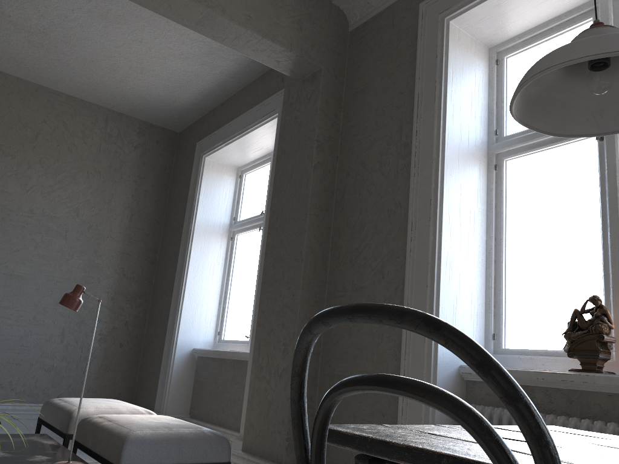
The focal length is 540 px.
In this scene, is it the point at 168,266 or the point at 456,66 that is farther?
the point at 168,266

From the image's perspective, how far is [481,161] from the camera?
2.99m

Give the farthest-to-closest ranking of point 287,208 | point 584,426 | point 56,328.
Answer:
1. point 56,328
2. point 287,208
3. point 584,426

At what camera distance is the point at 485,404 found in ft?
8.32

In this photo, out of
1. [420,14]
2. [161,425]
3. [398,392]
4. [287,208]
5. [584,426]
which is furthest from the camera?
[287,208]

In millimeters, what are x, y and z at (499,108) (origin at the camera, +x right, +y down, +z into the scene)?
(960, -713, 3089)

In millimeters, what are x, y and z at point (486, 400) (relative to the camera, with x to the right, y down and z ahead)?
(730, 797, 2533)

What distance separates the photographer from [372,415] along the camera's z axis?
9.17 feet

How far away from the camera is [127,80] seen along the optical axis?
199 inches

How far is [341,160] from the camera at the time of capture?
139 inches

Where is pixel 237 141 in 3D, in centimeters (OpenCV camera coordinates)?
(-87, -83, 489)

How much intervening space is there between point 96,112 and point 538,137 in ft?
15.1

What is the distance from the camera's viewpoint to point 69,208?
5315 millimetres

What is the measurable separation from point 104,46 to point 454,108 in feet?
10.5

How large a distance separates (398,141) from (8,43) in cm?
368

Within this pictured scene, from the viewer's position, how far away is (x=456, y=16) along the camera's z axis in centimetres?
295

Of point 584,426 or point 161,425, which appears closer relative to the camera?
point 584,426

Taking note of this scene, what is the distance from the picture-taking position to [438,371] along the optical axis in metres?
2.53

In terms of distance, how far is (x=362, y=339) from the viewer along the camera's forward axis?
117 inches

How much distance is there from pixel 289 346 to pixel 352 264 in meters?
0.61

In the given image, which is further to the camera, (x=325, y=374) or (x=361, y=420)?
(x=325, y=374)

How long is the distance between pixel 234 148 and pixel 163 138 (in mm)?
1412

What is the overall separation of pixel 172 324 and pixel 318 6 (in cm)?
311
